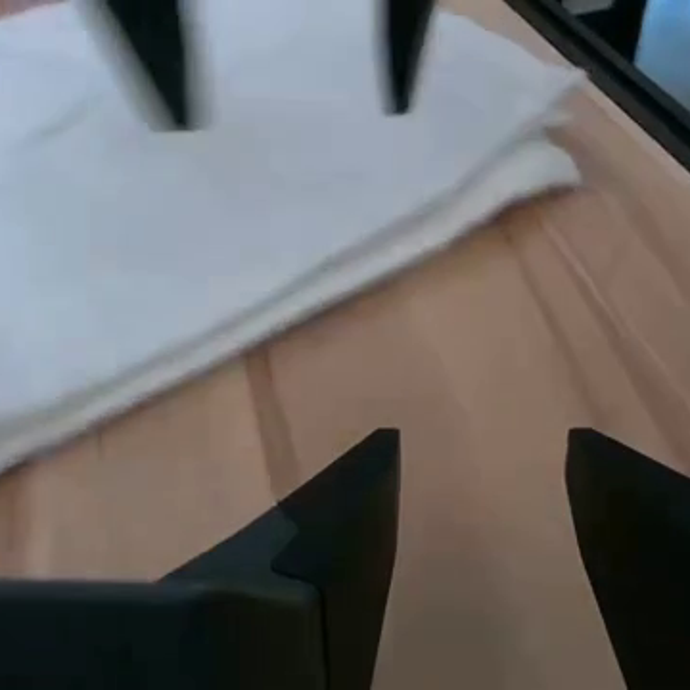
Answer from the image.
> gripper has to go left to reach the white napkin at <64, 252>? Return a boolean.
true
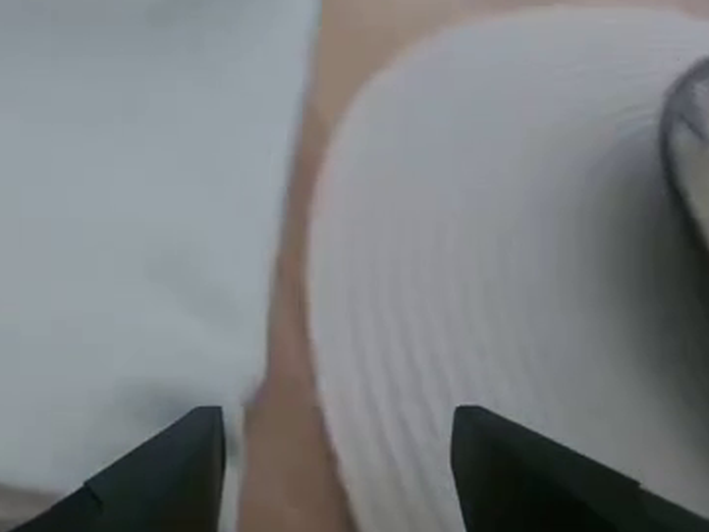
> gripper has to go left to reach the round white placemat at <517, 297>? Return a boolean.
false
